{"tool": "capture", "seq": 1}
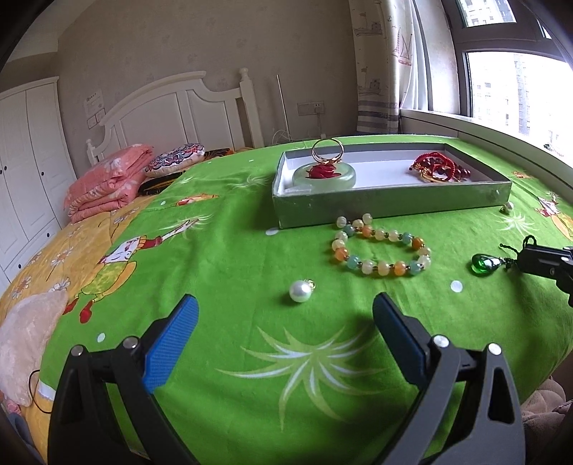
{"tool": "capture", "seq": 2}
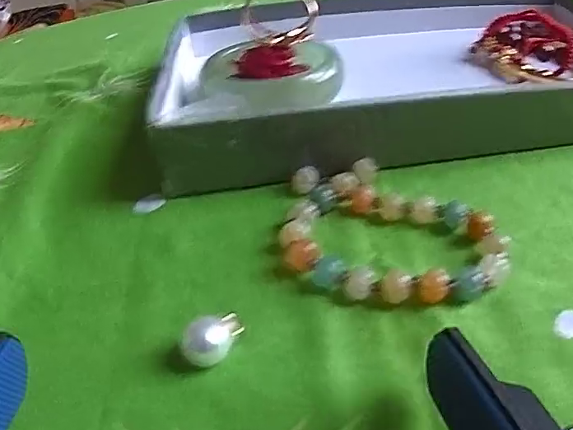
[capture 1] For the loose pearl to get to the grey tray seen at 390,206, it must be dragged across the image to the right.
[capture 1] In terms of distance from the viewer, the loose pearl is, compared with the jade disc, closer.
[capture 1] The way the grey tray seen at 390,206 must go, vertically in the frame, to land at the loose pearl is down.
